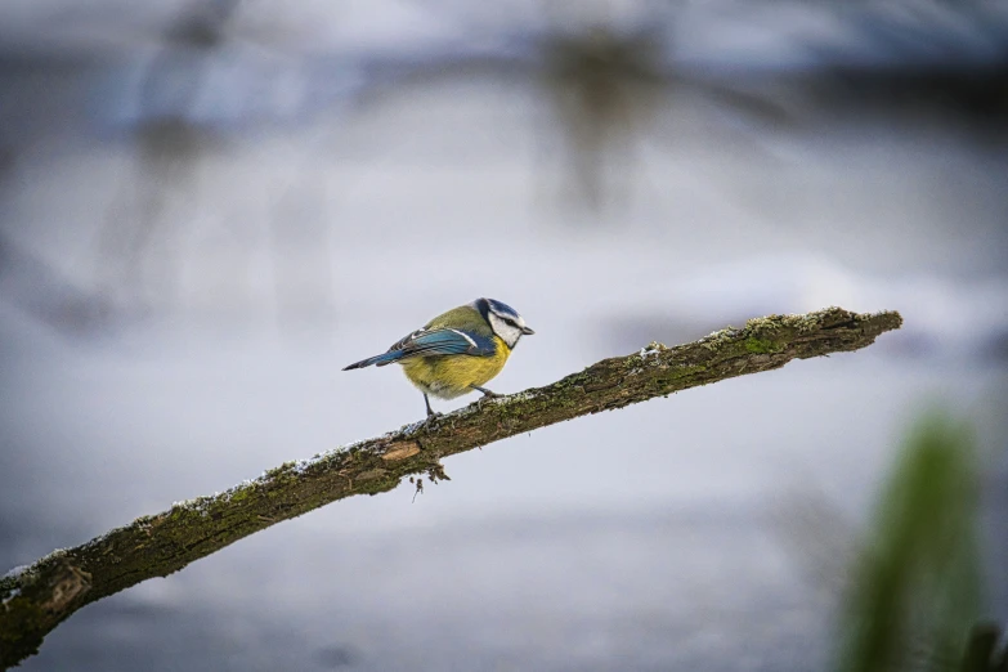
required jaw opening for the bird (inches) ... 2.3
length estimate for the bird (inches) ... 4.4
